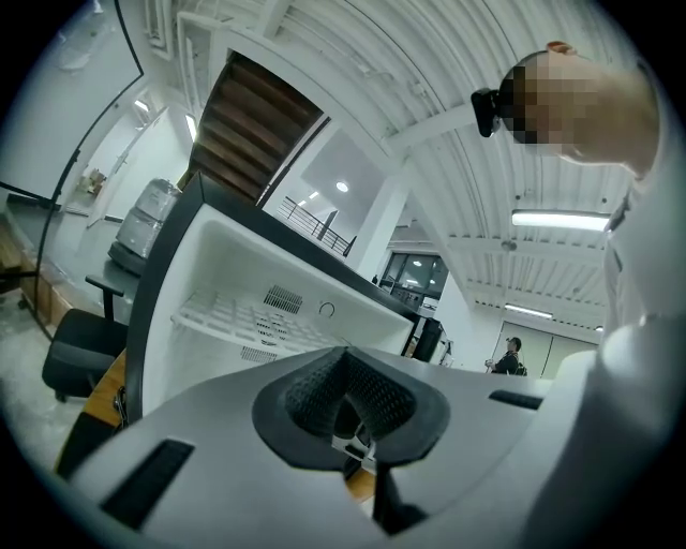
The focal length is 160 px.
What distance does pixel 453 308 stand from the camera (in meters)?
5.001

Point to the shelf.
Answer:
(241, 322)

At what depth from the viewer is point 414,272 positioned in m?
5.351

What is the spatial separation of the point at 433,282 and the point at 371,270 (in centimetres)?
454.7

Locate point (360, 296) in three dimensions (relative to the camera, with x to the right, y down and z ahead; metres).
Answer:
(0.023, 0.031, 0.213)

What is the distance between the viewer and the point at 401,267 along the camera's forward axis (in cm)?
543.9

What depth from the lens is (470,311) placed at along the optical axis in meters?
4.616

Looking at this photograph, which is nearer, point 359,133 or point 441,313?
point 359,133

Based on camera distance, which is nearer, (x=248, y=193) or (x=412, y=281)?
(x=248, y=193)

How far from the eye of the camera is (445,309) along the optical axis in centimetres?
518.7

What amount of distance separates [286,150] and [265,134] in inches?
13.35

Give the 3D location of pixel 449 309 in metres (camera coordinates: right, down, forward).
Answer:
(3.766, 1.292, 5.092)

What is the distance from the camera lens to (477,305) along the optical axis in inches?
177.90

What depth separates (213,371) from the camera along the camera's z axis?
271 millimetres

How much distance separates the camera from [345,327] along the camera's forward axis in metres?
0.431

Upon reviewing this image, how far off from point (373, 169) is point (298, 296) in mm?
2292

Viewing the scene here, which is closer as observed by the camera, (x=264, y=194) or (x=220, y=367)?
(x=220, y=367)

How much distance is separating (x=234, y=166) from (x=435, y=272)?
5868 mm
